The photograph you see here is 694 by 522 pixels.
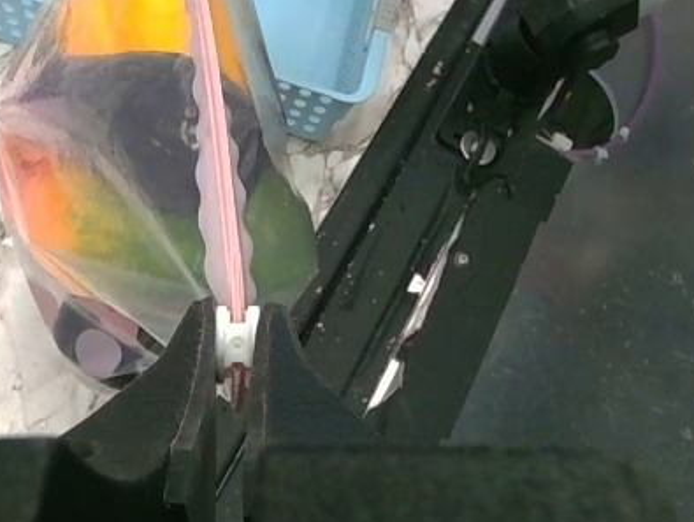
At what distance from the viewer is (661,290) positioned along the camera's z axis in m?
0.597

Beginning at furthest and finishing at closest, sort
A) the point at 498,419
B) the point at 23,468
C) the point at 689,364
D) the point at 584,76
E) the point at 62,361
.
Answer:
the point at 584,76
the point at 689,364
the point at 498,419
the point at 62,361
the point at 23,468

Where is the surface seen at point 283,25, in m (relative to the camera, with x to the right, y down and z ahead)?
(-0.052, -0.193, 0.555)

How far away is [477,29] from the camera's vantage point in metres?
0.619

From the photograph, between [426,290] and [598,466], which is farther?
[426,290]

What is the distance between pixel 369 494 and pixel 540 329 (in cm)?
54.2

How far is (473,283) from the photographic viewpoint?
54.5cm

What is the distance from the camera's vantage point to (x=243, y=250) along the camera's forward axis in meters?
0.143

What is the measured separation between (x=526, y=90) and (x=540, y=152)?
0.054m

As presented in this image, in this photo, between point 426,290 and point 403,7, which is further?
point 403,7

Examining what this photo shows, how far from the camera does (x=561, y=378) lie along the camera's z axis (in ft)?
1.790

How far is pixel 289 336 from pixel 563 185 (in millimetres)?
519

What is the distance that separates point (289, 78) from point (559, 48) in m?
0.197

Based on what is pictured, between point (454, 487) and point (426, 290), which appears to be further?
point (426, 290)

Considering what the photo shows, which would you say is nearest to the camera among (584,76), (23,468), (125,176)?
(23,468)

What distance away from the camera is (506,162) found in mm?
577

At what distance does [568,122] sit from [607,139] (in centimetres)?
3.9

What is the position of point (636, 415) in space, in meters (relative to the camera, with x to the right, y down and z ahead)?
(0.220, 0.118, 0.556)

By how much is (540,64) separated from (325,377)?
28.9 centimetres

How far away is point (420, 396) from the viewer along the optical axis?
507 millimetres

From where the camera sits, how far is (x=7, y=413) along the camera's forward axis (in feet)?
1.371

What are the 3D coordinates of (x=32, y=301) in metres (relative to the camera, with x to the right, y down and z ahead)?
(-0.209, 0.027, 0.440)

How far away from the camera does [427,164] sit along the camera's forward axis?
56.4 centimetres
